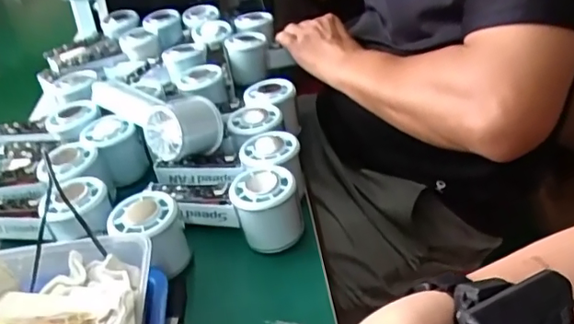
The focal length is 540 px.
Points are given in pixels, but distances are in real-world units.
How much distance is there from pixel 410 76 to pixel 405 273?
0.930 feet

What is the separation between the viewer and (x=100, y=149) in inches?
20.77

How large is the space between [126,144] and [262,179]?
0.183 meters

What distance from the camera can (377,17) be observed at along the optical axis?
0.793 m

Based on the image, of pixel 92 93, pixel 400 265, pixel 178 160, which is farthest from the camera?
pixel 400 265

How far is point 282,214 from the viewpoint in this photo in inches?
17.86

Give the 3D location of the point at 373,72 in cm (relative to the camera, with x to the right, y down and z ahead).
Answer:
(9.6, -10.0, 60.0)

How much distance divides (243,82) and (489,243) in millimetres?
413

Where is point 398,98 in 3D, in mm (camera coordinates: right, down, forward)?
(113, -64, 545)

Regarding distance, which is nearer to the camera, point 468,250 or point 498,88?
point 498,88

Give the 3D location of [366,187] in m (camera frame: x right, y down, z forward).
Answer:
(0.109, 0.035, 0.735)

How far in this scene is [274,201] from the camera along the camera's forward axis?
17.51 inches

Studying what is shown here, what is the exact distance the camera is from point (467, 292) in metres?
0.269

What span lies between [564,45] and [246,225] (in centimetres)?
31.2

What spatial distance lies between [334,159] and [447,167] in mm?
155

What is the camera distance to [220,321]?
1.368 ft

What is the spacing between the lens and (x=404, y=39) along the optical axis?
26.11 inches

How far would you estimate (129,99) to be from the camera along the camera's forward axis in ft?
1.861

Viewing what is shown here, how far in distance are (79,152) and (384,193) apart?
0.384 metres

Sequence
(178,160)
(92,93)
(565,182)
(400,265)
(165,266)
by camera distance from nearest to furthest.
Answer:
1. (165,266)
2. (178,160)
3. (92,93)
4. (400,265)
5. (565,182)

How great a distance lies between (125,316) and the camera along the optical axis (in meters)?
0.332

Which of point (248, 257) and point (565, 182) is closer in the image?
point (248, 257)
